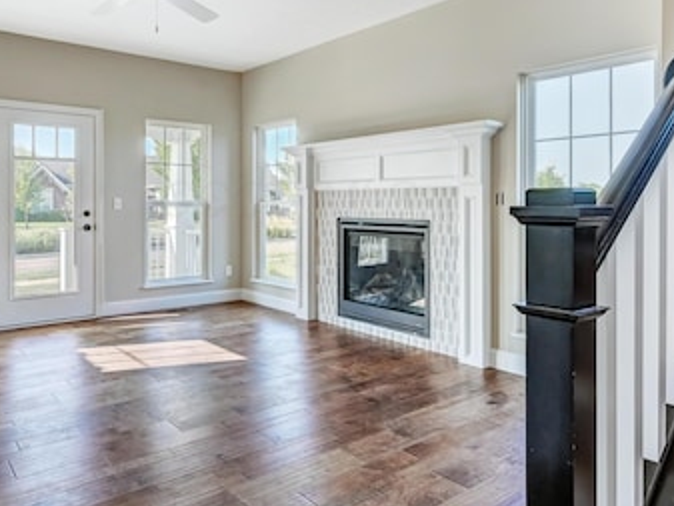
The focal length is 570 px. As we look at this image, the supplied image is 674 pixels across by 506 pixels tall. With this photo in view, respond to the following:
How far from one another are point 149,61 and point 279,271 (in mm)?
2654

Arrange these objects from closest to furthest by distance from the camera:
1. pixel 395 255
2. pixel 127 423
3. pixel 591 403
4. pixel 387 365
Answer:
pixel 591 403, pixel 127 423, pixel 387 365, pixel 395 255

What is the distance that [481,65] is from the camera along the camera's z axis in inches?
165

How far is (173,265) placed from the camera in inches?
245

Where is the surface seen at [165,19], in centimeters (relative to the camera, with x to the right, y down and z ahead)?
(-144, -196, 454)

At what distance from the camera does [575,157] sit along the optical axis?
12.5 feet

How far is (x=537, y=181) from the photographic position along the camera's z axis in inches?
159

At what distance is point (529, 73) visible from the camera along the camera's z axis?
155 inches

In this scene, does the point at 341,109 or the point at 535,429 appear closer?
the point at 535,429

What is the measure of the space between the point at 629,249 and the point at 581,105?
9.26 feet

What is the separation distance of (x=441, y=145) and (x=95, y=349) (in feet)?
10.2

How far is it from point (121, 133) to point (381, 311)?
10.3 feet

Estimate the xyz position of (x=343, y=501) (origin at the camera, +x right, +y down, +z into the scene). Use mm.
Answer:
(11, 946, 2337)

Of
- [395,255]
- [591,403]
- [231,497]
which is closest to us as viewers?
[591,403]

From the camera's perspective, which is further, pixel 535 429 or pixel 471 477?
pixel 471 477

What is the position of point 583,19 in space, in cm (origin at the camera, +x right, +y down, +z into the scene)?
(152, -147, 360)

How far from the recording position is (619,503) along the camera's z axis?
4.36 feet

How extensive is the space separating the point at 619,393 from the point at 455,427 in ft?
6.34

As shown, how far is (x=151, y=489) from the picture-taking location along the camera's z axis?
237cm

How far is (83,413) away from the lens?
124 inches

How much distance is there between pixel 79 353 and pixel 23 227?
5.16 ft

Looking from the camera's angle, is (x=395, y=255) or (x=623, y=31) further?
(x=395, y=255)

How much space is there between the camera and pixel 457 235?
439 cm
